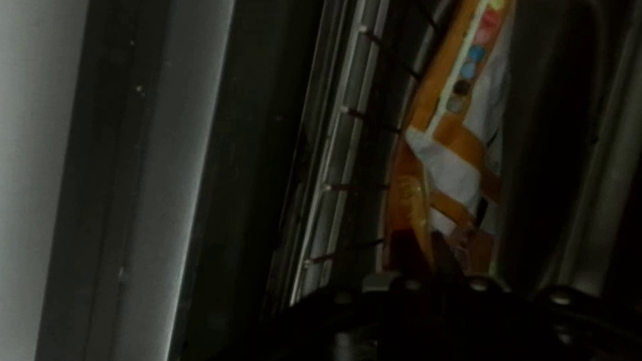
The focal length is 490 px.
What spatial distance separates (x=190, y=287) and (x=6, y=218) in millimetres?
65

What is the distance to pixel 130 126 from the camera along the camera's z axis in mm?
147

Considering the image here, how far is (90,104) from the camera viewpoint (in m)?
0.131

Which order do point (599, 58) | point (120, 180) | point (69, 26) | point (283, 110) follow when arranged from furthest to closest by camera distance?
point (599, 58), point (283, 110), point (120, 180), point (69, 26)

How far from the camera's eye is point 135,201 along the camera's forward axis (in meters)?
0.154

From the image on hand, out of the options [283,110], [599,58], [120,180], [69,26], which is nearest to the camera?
[69,26]

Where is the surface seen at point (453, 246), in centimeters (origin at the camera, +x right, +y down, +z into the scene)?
(4.6, 2.3, 17.3)

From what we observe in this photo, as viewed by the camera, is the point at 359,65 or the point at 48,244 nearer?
the point at 48,244

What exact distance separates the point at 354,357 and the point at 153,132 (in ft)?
0.295

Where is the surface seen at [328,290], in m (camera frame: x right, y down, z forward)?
(0.002, 0.027, 0.118)

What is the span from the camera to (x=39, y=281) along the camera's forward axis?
128 mm

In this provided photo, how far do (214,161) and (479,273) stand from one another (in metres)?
0.109

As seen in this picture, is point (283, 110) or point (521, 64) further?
point (521, 64)

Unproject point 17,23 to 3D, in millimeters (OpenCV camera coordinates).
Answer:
(-65, -34, 107)

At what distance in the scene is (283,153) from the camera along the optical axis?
0.228 meters

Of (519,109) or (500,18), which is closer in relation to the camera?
(500,18)

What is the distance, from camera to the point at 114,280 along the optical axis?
15.4 centimetres

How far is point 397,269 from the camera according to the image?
0.141 meters

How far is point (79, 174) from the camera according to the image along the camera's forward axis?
13.2cm

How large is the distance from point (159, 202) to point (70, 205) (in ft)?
0.094

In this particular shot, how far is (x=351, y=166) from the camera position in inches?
6.12

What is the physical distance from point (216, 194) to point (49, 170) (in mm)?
61

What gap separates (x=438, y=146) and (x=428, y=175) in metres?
0.010
